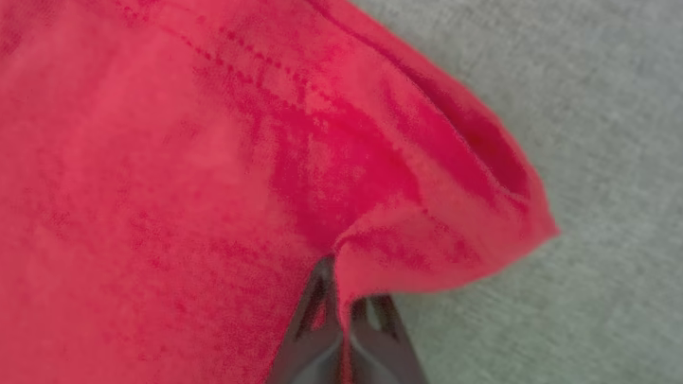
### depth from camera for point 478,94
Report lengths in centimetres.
Looks like 9.2 centimetres.

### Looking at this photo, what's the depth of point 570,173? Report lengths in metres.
Point 570,173 sits about 0.093 metres away.

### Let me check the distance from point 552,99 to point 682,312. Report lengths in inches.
Around 2.1 inches.

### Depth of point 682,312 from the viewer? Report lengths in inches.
The camera is 3.7 inches from point 682,312.

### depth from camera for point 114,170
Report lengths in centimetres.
I'd estimate 10.0 centimetres.

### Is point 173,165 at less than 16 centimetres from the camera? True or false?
True.

